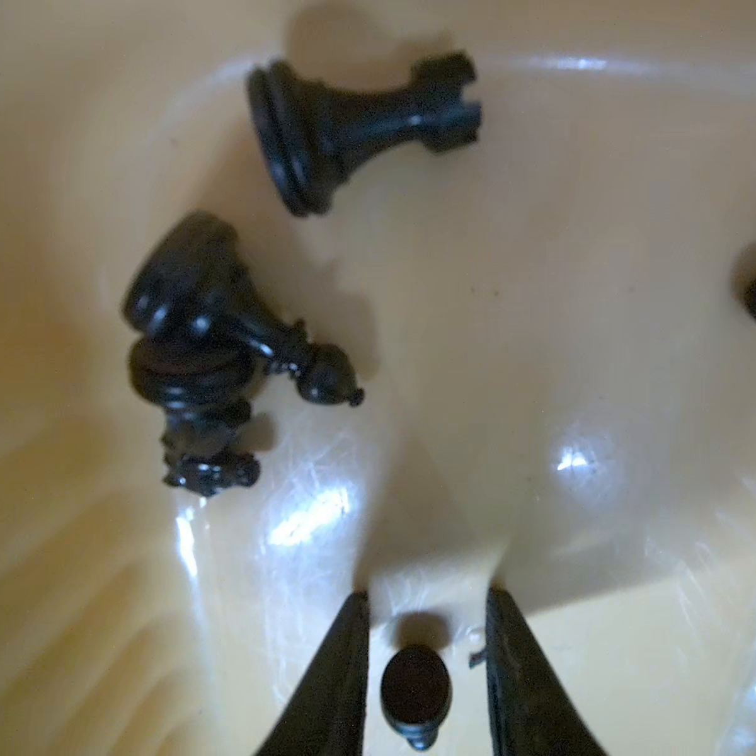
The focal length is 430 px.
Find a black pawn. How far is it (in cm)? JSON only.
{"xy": [418, 691], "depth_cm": 9.1}
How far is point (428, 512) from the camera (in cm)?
8.9
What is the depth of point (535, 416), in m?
0.082
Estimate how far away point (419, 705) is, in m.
0.089
